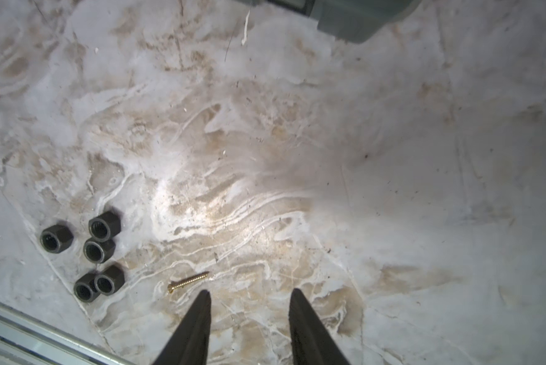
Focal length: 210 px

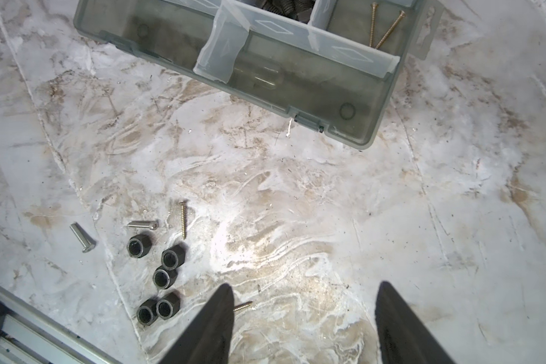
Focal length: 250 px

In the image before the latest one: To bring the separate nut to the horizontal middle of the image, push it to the right.
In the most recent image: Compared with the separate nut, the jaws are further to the right in the image.
